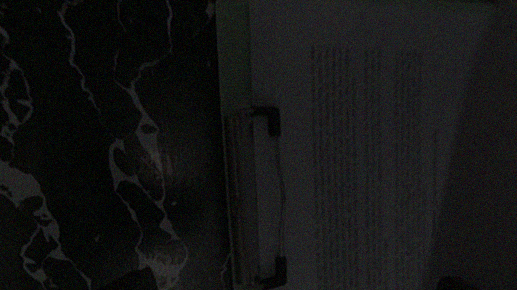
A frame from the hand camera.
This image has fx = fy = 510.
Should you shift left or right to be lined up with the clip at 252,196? left
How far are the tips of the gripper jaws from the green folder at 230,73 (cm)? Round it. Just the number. 14
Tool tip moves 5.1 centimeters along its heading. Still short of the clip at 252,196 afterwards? yes
